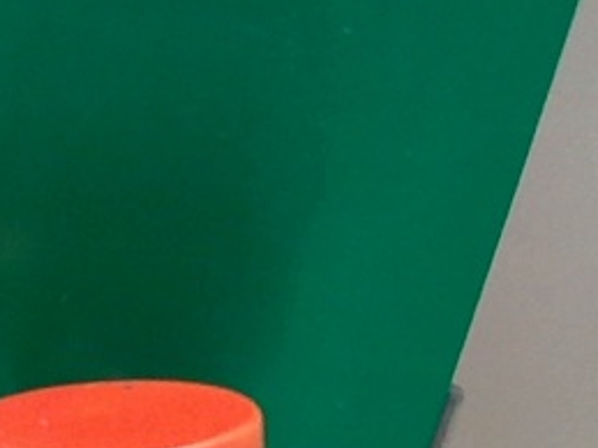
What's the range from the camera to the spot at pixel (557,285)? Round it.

35 cm.

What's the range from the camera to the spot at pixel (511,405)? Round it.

35 cm.

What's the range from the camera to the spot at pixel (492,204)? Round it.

24 cm.

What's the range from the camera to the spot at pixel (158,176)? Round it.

20 cm.

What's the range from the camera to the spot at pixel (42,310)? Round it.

19 cm.

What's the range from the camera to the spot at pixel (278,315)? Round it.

22 cm.

